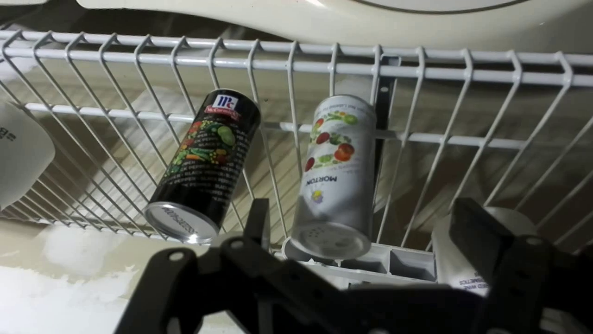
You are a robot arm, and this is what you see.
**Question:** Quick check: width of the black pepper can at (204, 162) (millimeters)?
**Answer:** 38 mm

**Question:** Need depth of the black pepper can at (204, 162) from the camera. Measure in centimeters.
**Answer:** 18 cm

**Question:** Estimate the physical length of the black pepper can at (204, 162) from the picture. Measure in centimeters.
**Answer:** 10 cm

